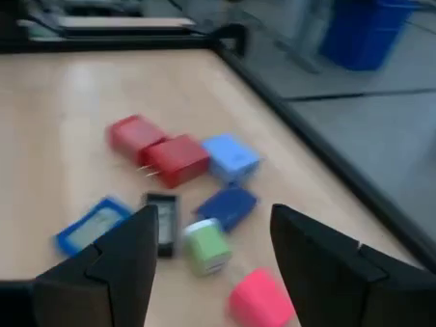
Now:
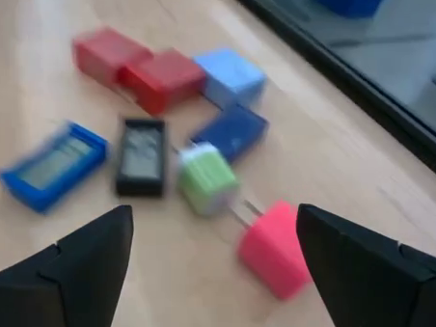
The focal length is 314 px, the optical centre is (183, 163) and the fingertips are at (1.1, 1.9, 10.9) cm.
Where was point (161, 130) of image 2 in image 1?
[174, 202]
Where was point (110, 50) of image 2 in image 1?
[137, 136]
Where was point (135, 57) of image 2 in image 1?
[156, 142]
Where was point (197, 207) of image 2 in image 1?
[198, 269]
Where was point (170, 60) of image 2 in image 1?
[183, 145]
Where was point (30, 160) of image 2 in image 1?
[75, 228]
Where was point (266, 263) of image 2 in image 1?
[249, 315]
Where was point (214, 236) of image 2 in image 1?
[210, 292]
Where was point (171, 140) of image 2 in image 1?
[181, 210]
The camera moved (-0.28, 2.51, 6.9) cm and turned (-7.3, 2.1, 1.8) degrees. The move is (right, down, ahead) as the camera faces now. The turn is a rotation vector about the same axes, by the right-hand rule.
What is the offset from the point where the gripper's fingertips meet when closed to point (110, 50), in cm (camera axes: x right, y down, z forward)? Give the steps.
Same point in image 1: (137, 136)
Lens distortion: small
Corrected for the turn = (137, 136) rotated by (7.3, -2.1, -1.8) degrees = (123, 96)
Parallax in y = 96 - 50 = 46 px
Pixels from centre = 96 - 163 = -67 px
Depth = (focal length * move down - pixels from centre * move ahead) / parallax = (314 * 2.51 - (-67) * 6.9) / 46 = (788.14 - (-462.3)) / 46 = 1250.44 / 46 = 27.2 cm
Right of the camera = (x - centre x) * depth / focal length = (110 - 183) * 27.2 / 314 = -6.3 cm
Down from the camera = (y - centre y) * depth / focal length = (50 - 163) * 27.2 / 314 = -9.8 cm
Offset = (right, down, depth) - fingertips = (-6.3, -9.8, 27.2) - (1.1, 1.9, 10.9) = (-7.4, -11.7, 16.3) cm
Between the fingers? no
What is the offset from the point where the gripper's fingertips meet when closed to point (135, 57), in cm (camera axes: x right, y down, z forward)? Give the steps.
Same point in image 1: (156, 142)
Lens distortion: small
Corrected for the turn = (156, 142) rotated by (7.3, -2.1, -1.8) degrees = (143, 102)
Parallax in y = 102 - 57 = 45 px
Pixels from centre = 102 - 163 = -61 px
Depth = (focal length * move down - pixels from centre * move ahead) / parallax = (314 * 2.51 - (-61) * 6.9) / 45 = (788.14 - (-420.9)) / 45 = 1209.04 / 45 = 26.9 cm
Right of the camera = (x - centre x) * depth / focal length = (135 - 183) * 26.9 / 314 = -4.1 cm
Down from the camera = (y - centre y) * depth / focal length = (57 - 163) * 26.9 / 314 = -9.1 cm
Offset = (right, down, depth) - fingertips = (-4.1, -9.1, 26.9) - (1.1, 1.9, 10.9) = (-5.2, -11.0, 16.0) cm
Between the fingers? no
